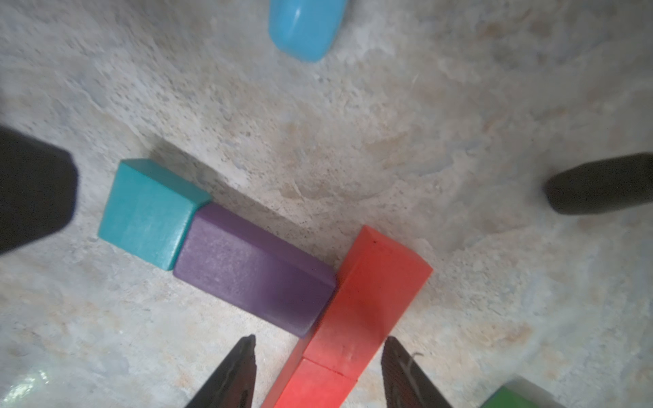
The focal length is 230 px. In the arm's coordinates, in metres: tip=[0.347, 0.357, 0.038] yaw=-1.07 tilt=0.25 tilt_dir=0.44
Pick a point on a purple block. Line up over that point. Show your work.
Purple block: pixel (254, 269)
Where the gripper would land: (318, 337)
Error right in the picture ≈ -0.027 m
Error up in the picture ≈ 0.031 m
Picture right, in the arm's axes = (cos(yaw), sin(yaw)) = (cos(-1.07), sin(-1.07)) = (0.480, -0.877)
Picture up, in the arm's axes = (-sin(yaw), cos(yaw)) = (0.877, 0.480)
Move = error right × picture right + error up × picture up = -0.027 × (0.480, -0.877) + 0.031 × (0.877, 0.480) = (0.014, 0.039) m
New position = tip + move = (0.347, 0.357) + (0.014, 0.039) = (0.361, 0.396) m
Distance to move = √(0.014² + 0.039²) = 0.041 m
Lined up before moving (within 0.02 m)? 0.041 ≥ 0.02, so no
